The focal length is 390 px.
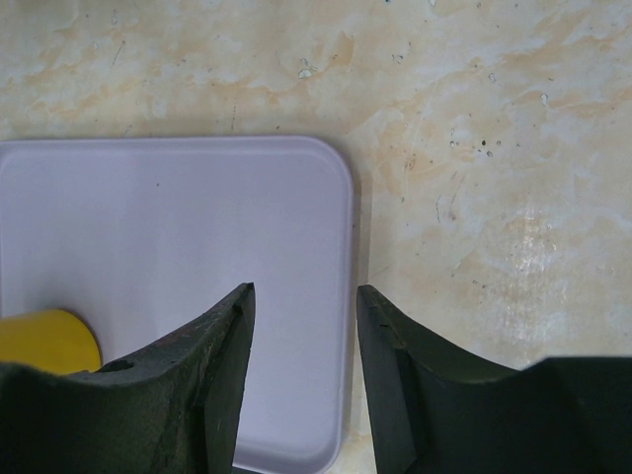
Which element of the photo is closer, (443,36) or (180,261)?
(443,36)

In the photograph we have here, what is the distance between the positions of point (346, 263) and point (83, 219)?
0.207 meters

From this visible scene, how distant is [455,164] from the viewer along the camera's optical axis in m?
0.223

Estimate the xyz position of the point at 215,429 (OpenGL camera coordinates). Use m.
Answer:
(-0.023, -0.044, -0.090)

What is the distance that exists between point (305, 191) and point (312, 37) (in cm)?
9.6

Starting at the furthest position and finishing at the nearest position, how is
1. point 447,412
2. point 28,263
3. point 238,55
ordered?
point 28,263 > point 238,55 > point 447,412

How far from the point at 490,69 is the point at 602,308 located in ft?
0.475

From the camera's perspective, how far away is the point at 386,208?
23.5 cm

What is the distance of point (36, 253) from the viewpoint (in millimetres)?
310

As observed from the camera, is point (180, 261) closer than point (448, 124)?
No

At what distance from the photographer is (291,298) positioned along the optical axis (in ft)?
0.830

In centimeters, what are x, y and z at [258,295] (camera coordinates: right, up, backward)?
(-3.9, -3.7, -26.0)

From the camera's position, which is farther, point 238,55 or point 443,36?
point 238,55

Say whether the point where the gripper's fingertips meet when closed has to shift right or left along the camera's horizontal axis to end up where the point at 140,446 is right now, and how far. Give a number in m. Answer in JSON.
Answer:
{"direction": "left", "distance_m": 0.022}

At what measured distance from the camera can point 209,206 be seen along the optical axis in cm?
26.5

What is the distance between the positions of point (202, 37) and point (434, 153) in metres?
0.174

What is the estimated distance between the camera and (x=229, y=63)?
256 millimetres

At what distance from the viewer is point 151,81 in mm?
273

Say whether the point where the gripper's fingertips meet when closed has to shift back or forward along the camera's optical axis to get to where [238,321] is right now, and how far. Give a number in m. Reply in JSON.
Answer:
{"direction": "back", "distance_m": 0.030}

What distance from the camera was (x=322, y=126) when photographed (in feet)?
0.795

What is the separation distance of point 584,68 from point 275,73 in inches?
6.90

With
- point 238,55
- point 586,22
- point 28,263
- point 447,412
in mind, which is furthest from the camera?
point 28,263

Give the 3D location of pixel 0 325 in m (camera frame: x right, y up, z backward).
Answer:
(-0.205, -0.055, -0.248)

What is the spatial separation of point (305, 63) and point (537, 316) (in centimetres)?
20.4

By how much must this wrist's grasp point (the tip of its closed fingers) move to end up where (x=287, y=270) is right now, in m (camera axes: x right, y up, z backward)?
(-0.014, 0.001, -0.103)

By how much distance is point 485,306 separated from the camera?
22.3 centimetres

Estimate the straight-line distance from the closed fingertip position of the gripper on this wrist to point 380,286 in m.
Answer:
0.101
